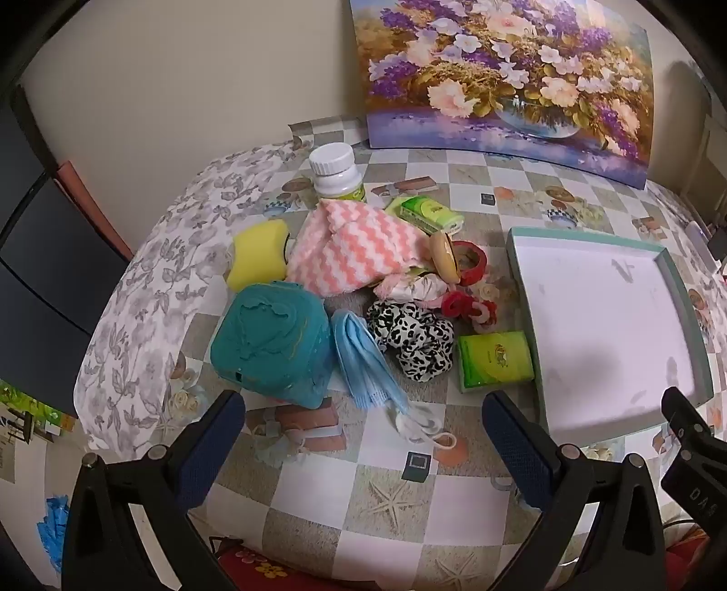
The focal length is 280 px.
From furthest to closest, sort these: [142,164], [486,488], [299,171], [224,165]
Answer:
[142,164]
[224,165]
[299,171]
[486,488]

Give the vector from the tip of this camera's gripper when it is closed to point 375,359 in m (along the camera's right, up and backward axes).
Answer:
(0.010, 0.000, -0.072)

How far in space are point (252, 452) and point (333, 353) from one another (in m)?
0.125

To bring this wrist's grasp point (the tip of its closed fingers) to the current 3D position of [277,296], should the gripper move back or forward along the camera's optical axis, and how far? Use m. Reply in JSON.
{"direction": "forward", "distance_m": 0.068}

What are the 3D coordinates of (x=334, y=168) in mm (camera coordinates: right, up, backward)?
(-30, 154, -272)

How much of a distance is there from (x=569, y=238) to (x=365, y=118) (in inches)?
16.58

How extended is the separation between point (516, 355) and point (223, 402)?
215mm

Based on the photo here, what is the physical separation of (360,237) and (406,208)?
0.103 metres

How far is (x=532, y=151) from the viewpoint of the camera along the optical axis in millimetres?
367

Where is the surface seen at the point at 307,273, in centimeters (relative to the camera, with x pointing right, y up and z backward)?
(-5.3, 3.7, -26.6)

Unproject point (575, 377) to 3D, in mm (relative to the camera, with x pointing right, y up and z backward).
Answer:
(201, -62, -203)

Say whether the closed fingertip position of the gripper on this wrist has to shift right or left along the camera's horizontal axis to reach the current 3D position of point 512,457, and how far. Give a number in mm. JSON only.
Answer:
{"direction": "right", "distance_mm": 50}

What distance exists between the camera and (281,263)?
11.91 inches

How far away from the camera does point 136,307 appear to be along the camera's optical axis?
366mm

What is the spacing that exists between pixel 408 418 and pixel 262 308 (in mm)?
147

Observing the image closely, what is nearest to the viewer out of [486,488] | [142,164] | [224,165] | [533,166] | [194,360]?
[486,488]

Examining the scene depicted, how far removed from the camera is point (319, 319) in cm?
19.5

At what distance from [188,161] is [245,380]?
814mm

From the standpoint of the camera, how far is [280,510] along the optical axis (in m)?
0.194

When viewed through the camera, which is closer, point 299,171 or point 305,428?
point 305,428

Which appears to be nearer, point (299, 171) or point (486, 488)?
point (486, 488)

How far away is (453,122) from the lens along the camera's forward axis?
37.9cm

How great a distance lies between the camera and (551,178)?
0.344 meters

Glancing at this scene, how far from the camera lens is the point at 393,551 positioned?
0.163 meters

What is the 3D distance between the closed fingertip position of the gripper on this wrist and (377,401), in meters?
0.101

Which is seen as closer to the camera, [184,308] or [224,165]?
[184,308]

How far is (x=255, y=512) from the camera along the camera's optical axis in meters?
0.194
